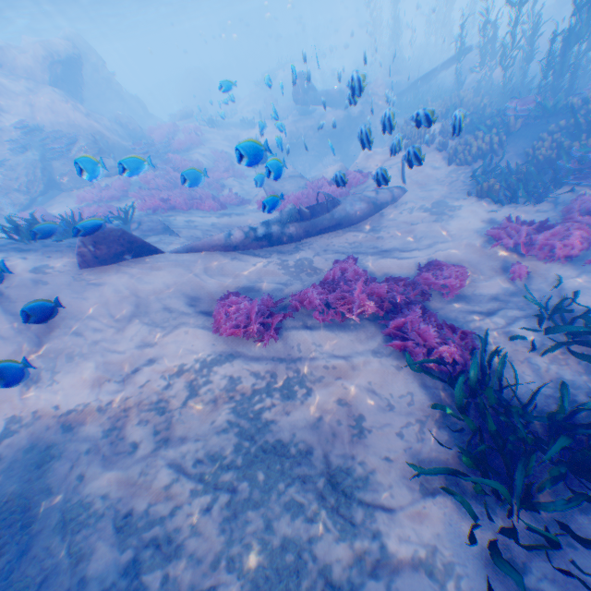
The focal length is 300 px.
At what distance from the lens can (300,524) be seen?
3.87 metres

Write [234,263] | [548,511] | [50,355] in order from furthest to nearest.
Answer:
[234,263] > [50,355] > [548,511]

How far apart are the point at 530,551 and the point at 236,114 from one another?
124ft

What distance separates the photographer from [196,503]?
403 centimetres

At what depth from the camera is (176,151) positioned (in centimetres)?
1922

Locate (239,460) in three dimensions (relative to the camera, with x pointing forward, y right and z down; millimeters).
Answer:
(4418, -835, 2464)

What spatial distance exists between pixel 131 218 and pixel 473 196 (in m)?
11.9

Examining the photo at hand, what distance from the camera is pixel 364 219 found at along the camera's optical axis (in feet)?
33.3

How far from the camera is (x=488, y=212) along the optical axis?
29.3ft

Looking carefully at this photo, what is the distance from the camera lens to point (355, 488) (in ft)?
13.5

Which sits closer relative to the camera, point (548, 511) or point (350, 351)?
point (548, 511)

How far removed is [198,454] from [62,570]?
1902 mm

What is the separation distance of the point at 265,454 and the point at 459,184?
36.5 ft

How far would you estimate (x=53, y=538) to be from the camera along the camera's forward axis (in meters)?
3.86

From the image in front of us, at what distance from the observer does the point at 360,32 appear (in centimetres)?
4678

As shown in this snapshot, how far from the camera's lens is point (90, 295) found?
21.7 ft

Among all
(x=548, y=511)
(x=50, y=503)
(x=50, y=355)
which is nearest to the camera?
(x=548, y=511)

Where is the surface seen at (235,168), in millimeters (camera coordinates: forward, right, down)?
(19094, -3849, -8204)

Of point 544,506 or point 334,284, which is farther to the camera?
point 334,284

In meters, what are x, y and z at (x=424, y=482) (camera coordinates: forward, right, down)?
(4.11, 1.79, 2.60)

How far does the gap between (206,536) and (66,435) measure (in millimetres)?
2894

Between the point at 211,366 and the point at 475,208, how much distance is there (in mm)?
9093

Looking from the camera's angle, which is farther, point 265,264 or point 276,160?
point 265,264
